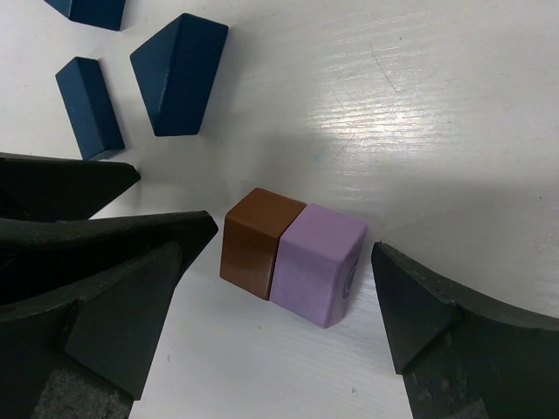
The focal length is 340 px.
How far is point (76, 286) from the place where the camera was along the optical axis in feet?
0.31

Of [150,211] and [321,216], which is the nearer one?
[321,216]

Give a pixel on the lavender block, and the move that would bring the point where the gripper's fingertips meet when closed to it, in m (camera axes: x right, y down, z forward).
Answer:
(314, 262), offset (0.017, 0.003, -0.011)

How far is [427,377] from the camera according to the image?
9.1 centimetres

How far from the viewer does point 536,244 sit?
11.8cm

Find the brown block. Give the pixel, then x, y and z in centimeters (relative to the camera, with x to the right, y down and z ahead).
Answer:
(253, 239), at (-1.5, 1.4, 15.2)

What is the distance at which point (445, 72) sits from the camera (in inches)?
4.76

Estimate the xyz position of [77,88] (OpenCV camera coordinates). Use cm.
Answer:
(-13.2, -7.4, 21.2)

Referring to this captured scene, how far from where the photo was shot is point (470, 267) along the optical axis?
0.430 feet

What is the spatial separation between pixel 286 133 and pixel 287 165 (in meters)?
0.01

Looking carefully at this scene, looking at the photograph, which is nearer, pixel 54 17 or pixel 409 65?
pixel 409 65

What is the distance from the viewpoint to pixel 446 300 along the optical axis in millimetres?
84

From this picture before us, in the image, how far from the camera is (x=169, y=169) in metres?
0.21

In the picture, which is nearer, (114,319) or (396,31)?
(114,319)

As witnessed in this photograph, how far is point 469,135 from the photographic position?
0.399ft

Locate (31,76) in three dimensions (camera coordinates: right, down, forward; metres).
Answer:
(-0.199, -0.102, 0.265)

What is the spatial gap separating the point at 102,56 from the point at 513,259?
0.25 meters

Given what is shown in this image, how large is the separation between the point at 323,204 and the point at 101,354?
0.10 meters

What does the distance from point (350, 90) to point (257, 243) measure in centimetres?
7.5
